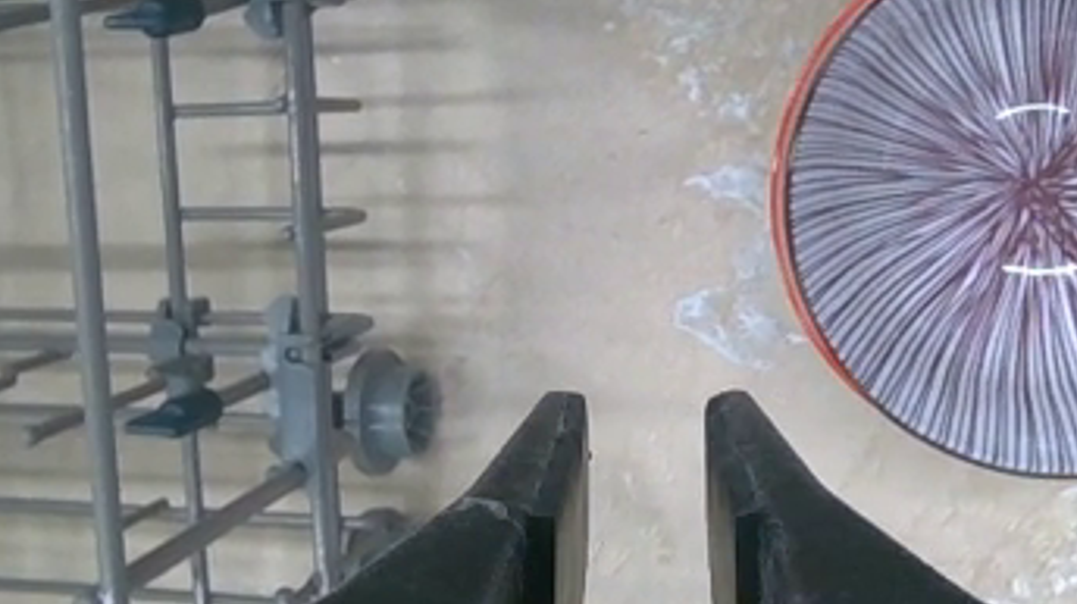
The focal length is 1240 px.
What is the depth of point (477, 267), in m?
0.363
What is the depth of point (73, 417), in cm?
39.0
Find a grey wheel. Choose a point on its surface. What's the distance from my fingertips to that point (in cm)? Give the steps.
Where the fingertips would meet: pixel (643, 413), depth ≈ 15.0 cm
Grey wheel: pixel (389, 408), depth ≈ 34.1 cm
Forward = object depth - fingertip depth = 34.1 - 15.0 = 19.1 cm
Right of the fingertips ≈ -7.2 cm
Down from the fingertips ≈ 1.9 cm
Distance = √(forward² + right² + down²) = √(19.1² + (-7.2)² + 1.9²) = 20.5 cm
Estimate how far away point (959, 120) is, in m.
0.285
